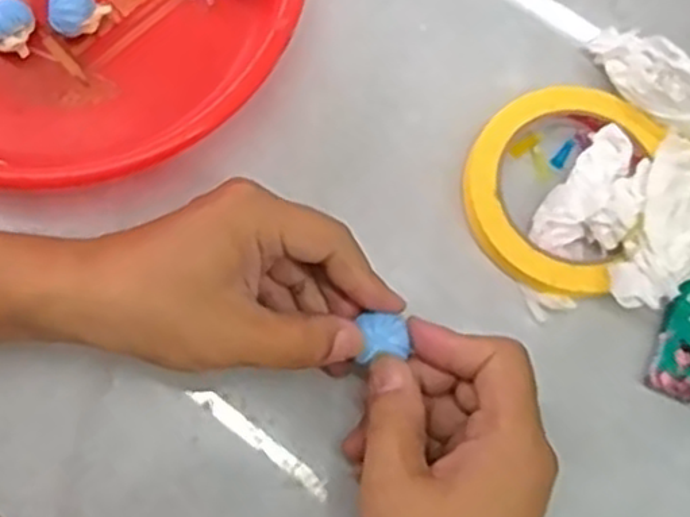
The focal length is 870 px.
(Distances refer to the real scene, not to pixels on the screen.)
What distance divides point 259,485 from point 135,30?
244 mm

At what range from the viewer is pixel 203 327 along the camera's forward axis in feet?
1.173

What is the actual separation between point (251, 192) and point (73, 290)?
0.085m

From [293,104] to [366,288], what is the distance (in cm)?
12.5

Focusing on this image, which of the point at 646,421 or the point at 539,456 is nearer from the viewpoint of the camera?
the point at 539,456

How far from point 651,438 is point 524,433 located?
118mm

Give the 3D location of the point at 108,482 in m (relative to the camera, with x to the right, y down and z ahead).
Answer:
(-0.112, 0.105, 0.404)

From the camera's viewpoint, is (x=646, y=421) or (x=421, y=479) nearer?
(x=421, y=479)

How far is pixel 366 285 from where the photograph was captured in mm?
377

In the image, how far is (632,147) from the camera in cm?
44.8

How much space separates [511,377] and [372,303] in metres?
0.063

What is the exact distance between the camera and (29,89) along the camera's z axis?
434 mm

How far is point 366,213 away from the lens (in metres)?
0.450

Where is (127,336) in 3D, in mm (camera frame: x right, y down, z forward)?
(-92, 32, 358)

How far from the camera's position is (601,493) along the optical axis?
1.430 feet

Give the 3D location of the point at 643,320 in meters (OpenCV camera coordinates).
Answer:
(0.142, 0.029, 0.454)

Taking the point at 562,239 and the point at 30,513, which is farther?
the point at 562,239

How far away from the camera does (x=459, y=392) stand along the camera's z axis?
0.391 meters

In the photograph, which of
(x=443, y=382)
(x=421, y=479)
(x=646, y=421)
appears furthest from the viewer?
(x=646, y=421)

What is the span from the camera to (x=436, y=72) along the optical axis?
473 millimetres

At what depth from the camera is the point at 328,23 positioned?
0.466 meters

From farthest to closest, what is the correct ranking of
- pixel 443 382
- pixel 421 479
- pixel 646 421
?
1. pixel 646 421
2. pixel 443 382
3. pixel 421 479

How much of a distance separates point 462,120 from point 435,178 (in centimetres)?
3.6
